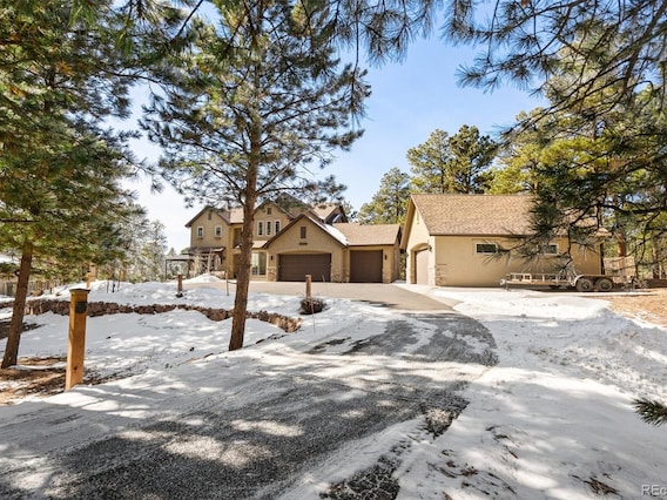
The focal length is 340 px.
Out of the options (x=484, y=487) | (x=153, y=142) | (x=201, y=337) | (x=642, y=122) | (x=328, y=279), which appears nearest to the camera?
(x=484, y=487)

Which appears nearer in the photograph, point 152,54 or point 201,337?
point 152,54

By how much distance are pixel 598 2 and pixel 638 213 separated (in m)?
2.06

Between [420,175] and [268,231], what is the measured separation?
14722 millimetres

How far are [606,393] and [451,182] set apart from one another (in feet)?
90.1

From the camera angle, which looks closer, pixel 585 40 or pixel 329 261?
pixel 585 40

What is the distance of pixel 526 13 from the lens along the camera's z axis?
3266 mm

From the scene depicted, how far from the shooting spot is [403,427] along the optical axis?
2.76 m

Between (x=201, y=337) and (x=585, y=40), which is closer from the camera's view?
(x=585, y=40)

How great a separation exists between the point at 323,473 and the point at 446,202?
63.8 ft

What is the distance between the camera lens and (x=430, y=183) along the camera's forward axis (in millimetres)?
30257

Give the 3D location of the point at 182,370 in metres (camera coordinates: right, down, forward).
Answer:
(-2.03, 1.63, 4.59)

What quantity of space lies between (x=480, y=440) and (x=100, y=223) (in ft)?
22.7

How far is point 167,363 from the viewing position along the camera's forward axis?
729cm

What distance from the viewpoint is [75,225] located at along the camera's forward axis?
5.66m

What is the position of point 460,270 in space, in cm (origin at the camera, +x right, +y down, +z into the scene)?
(664, 107, 1731)

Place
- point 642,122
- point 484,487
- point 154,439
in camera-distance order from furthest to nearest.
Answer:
point 642,122 → point 154,439 → point 484,487

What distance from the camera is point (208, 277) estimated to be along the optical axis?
25.2 metres

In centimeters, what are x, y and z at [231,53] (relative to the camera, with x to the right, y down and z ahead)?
(-95, -185, 320)

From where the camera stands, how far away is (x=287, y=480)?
207 cm

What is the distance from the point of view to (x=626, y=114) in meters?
3.32

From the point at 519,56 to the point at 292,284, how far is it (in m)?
17.9

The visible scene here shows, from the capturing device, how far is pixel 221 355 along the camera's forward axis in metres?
5.52
